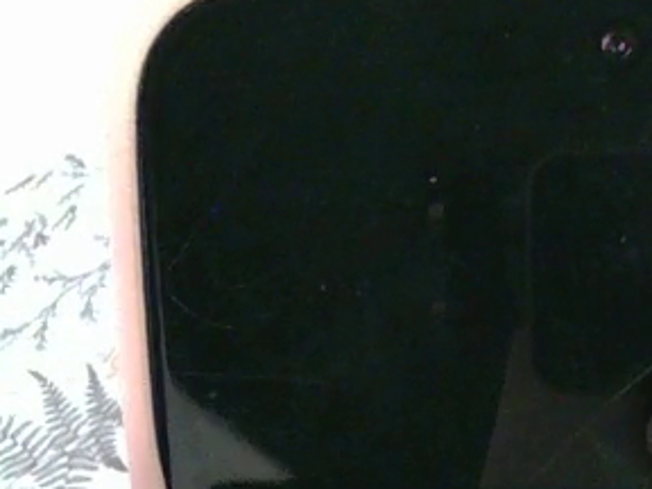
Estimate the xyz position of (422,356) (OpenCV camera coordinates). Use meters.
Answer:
(0.009, 0.010, 0.086)

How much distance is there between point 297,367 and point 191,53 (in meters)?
0.03

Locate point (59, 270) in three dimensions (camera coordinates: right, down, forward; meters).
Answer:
(-0.121, 0.014, 0.502)

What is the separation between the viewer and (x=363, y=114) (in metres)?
0.09

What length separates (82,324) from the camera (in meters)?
0.48

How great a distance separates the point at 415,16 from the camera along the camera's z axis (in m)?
0.08

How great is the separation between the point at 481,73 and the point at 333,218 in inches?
0.70

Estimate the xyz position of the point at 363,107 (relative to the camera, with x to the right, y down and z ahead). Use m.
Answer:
(0.004, -0.012, 0.086)

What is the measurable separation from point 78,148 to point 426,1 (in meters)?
0.49

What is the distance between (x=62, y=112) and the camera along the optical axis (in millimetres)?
538

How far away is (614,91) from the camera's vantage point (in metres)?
0.08

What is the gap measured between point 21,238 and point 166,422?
0.45 m

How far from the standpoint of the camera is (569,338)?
0.08 meters

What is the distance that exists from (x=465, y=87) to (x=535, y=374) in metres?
0.03

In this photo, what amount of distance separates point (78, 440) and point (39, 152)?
6.71 inches

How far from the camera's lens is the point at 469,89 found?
84 mm

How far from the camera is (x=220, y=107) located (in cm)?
8.8

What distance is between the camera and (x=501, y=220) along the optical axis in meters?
0.08
